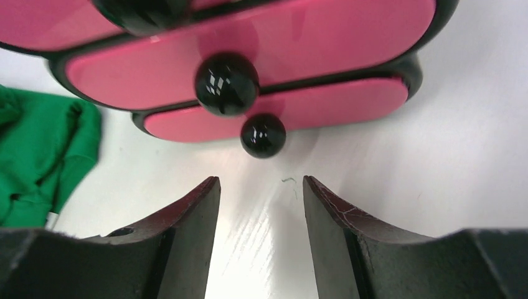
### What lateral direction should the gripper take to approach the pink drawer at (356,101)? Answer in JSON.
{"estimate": "right"}

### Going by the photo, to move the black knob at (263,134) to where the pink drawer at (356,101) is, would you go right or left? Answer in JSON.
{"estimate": "right"}

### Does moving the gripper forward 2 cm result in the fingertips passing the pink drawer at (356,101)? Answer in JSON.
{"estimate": false}

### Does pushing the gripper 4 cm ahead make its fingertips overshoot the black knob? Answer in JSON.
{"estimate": true}

